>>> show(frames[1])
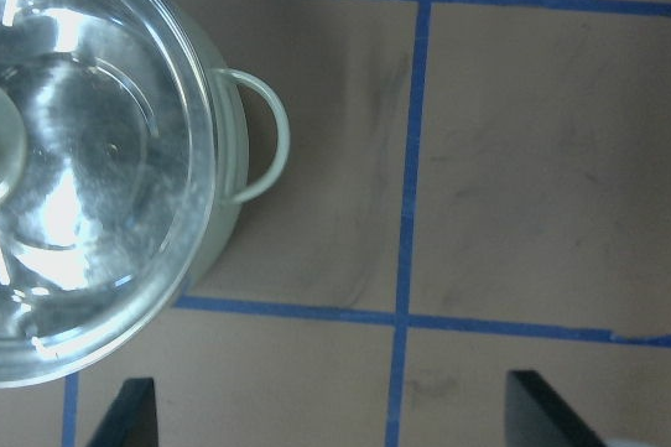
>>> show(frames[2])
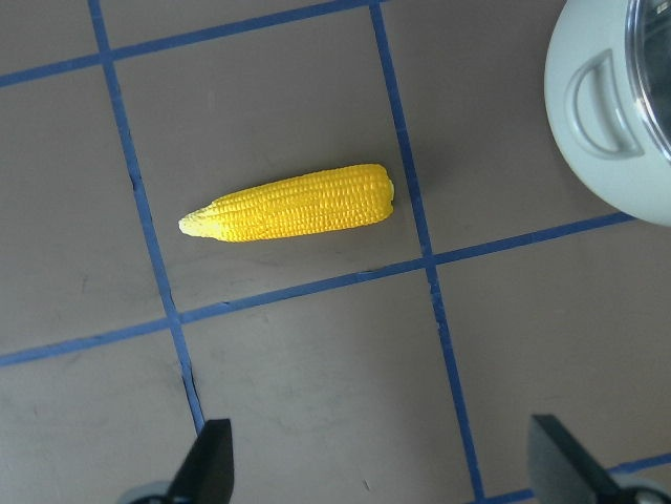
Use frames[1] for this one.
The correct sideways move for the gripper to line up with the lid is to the left.
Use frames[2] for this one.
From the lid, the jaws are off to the left as seen in the photo.
